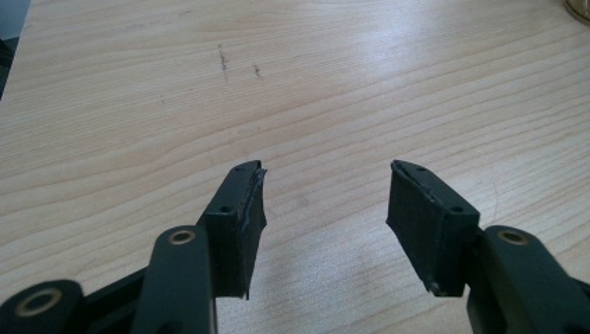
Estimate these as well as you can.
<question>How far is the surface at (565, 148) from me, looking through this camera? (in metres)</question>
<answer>0.154 m</answer>
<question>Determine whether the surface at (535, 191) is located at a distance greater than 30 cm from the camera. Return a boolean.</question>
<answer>False</answer>
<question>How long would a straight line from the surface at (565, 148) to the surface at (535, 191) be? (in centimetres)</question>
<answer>3.5 cm</answer>
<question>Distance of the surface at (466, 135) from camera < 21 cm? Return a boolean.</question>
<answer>True</answer>
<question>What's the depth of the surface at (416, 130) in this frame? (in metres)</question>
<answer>0.167 m</answer>
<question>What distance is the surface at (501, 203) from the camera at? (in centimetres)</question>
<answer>14.0 cm</answer>
